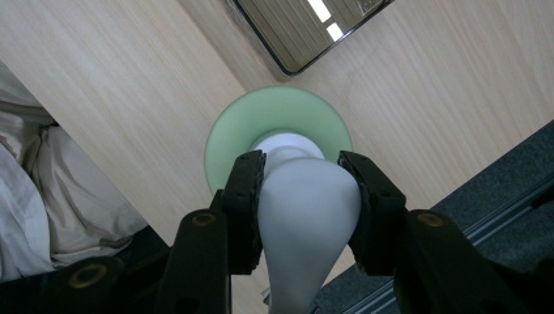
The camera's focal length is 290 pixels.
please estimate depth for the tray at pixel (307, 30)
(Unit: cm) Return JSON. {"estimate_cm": 31.1}
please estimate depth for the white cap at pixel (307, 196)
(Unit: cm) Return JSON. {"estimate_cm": 8.6}
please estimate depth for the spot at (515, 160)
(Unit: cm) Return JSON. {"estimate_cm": 105.6}
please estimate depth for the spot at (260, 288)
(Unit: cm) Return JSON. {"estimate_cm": 35.8}
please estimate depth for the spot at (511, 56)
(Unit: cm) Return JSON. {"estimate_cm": 33.7}
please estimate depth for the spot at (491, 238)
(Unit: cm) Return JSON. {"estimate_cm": 110.7}
